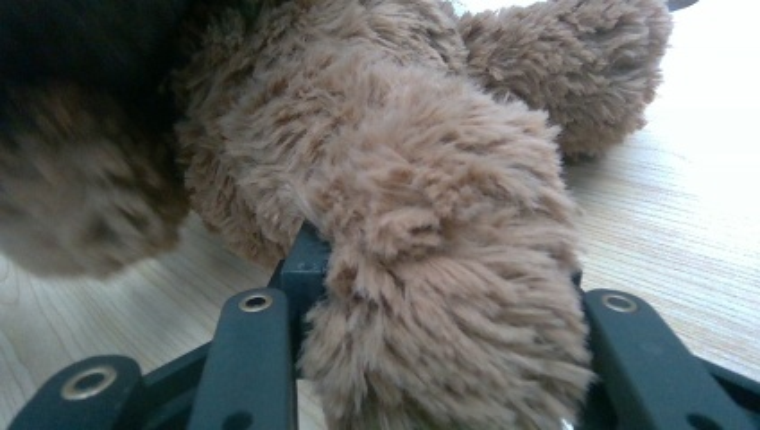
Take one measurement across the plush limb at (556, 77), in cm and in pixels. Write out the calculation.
True size ~ 8.3 cm
Endpoints: (475, 77), (660, 77)
Size in the image = 660 - 475 = 185 px
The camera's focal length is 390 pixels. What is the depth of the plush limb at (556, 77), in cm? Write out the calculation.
Distance from the camera = focal length * true size / size in the image = 390 * 8.3 / 185 = 17.5 cm
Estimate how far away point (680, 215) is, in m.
0.153
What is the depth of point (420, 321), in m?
0.065
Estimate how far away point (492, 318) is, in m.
0.064
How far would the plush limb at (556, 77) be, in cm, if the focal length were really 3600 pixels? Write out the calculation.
Distance from the camera = focal length * true size / size in the image = 3600 * 8.3 / 185 = 161.5 cm
